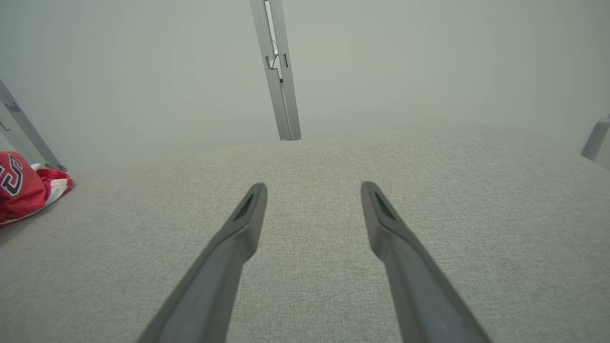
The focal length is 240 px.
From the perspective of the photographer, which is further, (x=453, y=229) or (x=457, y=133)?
(x=457, y=133)

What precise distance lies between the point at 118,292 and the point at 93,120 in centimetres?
90.1

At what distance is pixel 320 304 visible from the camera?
7.65 inches

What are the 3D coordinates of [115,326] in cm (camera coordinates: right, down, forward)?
(-16.9, 14.1, 20.1)

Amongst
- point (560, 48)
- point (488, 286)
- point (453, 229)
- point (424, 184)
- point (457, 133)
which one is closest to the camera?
point (488, 286)

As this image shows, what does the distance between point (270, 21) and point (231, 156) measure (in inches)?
16.67

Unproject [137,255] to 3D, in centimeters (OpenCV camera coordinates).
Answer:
(-19.0, 9.7, 26.1)

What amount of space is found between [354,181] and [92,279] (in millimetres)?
324

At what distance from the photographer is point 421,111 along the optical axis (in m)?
0.72

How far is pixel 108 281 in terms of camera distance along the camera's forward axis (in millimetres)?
239

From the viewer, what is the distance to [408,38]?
0.62 m

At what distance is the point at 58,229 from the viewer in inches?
12.74

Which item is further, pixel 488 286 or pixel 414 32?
pixel 414 32

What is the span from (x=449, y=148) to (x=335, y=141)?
0.19 m

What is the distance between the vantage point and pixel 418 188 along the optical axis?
11.64 inches

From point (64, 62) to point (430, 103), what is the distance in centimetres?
118.5

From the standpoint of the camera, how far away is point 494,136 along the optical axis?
40.2 centimetres

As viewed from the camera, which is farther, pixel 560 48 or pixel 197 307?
pixel 560 48

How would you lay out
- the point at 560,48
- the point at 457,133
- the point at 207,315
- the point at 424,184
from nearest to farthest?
the point at 207,315, the point at 424,184, the point at 457,133, the point at 560,48

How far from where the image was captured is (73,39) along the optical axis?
693 mm

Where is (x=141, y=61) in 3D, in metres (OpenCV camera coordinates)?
(-0.508, -0.337, 0.715)

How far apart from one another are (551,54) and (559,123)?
0.756 ft

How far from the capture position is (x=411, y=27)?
60.9 centimetres
